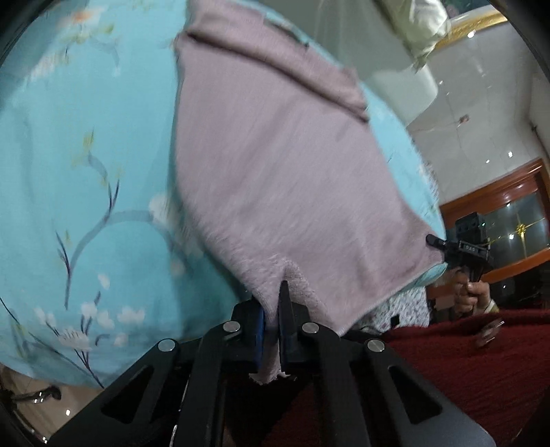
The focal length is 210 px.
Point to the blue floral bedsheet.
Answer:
(86,172)

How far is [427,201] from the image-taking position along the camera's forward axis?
0.613 meters

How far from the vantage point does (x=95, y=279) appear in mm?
100

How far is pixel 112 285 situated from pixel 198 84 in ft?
0.729

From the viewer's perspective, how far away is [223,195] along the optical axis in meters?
0.175

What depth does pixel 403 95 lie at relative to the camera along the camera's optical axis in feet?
2.262

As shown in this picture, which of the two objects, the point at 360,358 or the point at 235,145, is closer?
the point at 360,358

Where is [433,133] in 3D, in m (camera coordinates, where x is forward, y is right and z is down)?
(1.367, 1.490, -0.897)

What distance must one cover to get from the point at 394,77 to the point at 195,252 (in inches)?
38.47

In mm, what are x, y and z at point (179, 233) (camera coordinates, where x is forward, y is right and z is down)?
(145, -67, 2)

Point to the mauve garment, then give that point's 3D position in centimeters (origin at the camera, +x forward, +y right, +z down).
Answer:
(285, 179), at (23.3, 1.7, -5.8)

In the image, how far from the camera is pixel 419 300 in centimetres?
138.0

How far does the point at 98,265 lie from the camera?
0.103m

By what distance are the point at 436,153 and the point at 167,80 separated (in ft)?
7.192

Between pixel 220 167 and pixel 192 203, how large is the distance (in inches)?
1.82

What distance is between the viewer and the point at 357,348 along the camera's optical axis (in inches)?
2.74

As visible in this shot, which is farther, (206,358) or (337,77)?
(337,77)

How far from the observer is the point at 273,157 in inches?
9.05

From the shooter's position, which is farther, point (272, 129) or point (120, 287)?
point (272, 129)
